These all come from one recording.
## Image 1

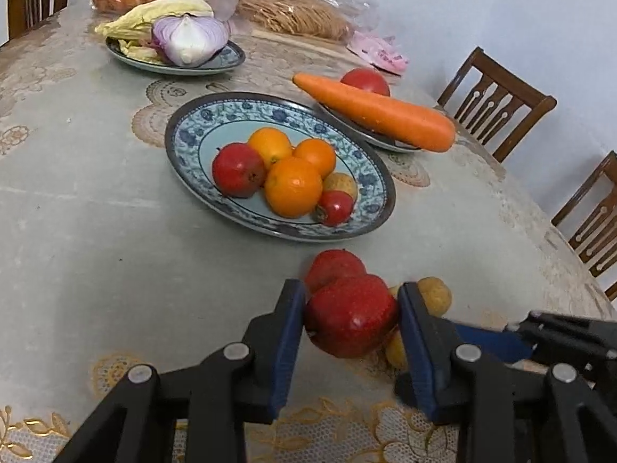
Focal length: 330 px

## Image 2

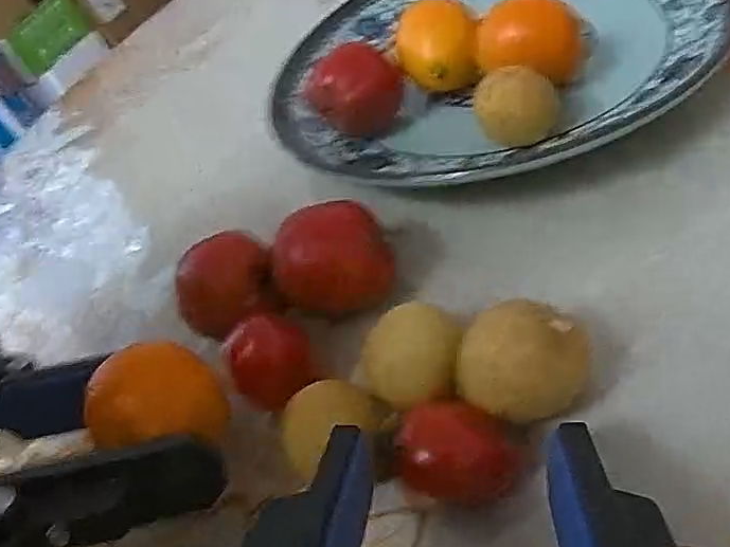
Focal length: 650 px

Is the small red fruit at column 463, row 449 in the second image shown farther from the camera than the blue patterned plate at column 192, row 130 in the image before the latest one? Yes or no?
no

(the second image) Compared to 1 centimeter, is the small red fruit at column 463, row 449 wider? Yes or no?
yes

